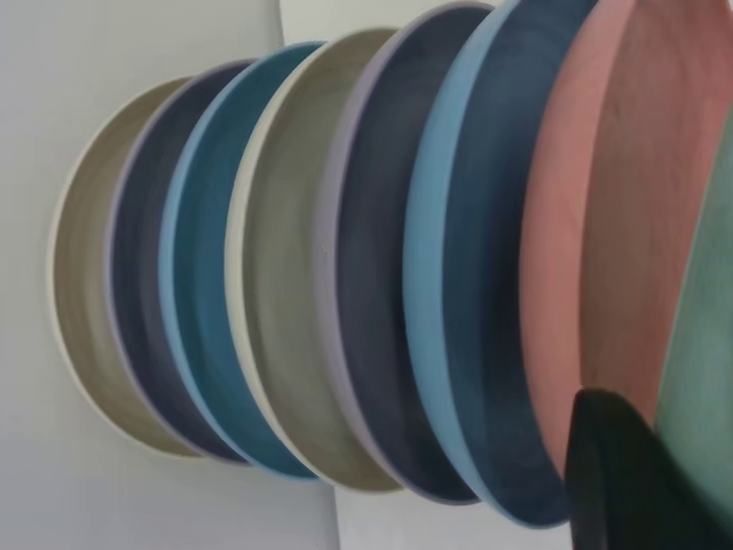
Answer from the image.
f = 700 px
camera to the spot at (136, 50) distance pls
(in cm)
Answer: Approx. 39.0 cm.
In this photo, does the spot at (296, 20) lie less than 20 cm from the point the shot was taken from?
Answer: No.
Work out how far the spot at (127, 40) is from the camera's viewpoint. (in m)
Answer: Approx. 0.387 m.
